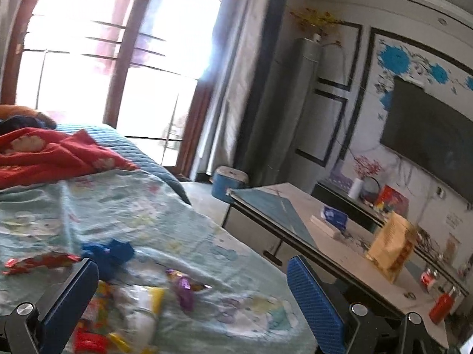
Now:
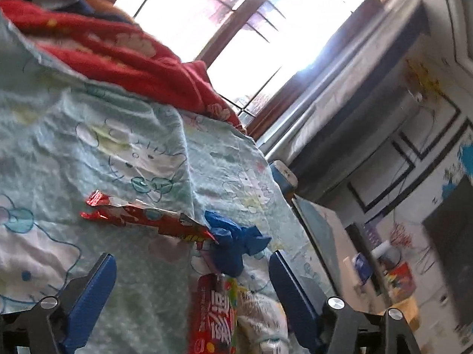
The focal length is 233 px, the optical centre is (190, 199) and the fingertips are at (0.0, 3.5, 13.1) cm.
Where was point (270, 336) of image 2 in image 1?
[128, 310]
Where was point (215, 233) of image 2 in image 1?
[77, 256]
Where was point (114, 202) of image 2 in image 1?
[20, 260]
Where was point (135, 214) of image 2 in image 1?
[30, 262]
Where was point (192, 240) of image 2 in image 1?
[67, 265]
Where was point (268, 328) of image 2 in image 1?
[131, 305]
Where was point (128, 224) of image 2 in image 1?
[29, 269]
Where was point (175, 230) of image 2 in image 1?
[55, 263]
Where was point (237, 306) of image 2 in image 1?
[106, 297]
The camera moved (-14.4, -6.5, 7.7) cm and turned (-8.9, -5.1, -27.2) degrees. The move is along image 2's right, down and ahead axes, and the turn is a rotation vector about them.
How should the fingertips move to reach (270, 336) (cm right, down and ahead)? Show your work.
In image 1: (128, 310)
Lens distortion: too large to triangulate
Estimated depth ≈ 15.4 cm
Right of the camera ≈ 6.4 cm
Down from the camera ≈ 10.9 cm
From the fingertips = (right, down, depth) - fingertips = (6.4, 10.9, 15.4) - (0.0, 3.5, 13.1) = (6.4, 7.4, 2.3) cm
Between the fingers? no
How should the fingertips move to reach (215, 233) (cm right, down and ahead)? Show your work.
In image 1: (77, 256)
Lens distortion: too large to triangulate
Estimated depth ≈ 20.7 cm
Right of the camera = (x - centre x) × depth / focal length = (215 - 190) × 20.7 / 233 = 2.2 cm
Down from the camera = (y - centre y) × depth / focal length = (233 - 199) × 20.7 / 233 = 3.0 cm
From the fingertips = (right, down, depth) - fingertips = (2.2, 3.0, 20.7) - (0.0, 3.5, 13.1) = (2.2, -0.5, 7.6) cm
Between the fingers? no
